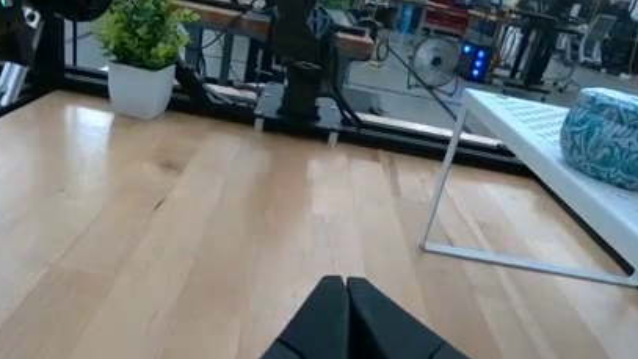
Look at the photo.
[request] How much further away from here is the point at column 535, row 43 than the point at column 234, row 8? No need to be exact.
[reply] 6 ft
[request] Depth to the point at column 500, row 30, please. No need to be exact.
[reply] 13 ft
[request] camera to the point at column 601, row 39 distance pls
No need to be exact.
[reply] 13 ft
[request] Compute the depth of the point at column 55, row 110 in camera coordinates. No need to be exact.
[reply] 2 ft
[request] closer one? the point at column 112, row 262 / the point at column 406, row 25
[reply] the point at column 112, row 262
